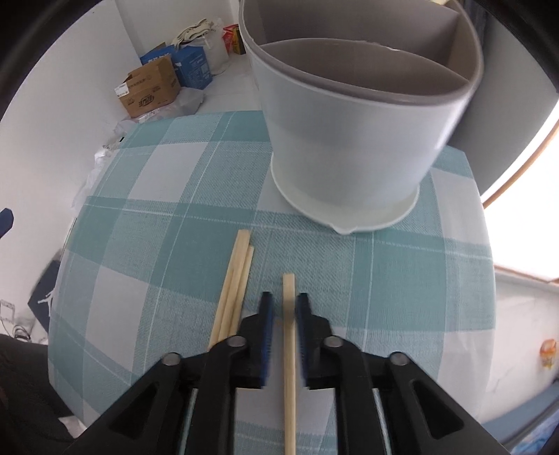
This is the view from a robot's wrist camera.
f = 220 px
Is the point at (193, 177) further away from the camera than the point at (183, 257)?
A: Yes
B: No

A

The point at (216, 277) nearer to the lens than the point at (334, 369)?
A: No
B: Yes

A

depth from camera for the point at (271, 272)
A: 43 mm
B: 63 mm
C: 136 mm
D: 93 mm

C

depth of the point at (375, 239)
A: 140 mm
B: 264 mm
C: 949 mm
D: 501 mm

A

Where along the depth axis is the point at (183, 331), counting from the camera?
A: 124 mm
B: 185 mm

A

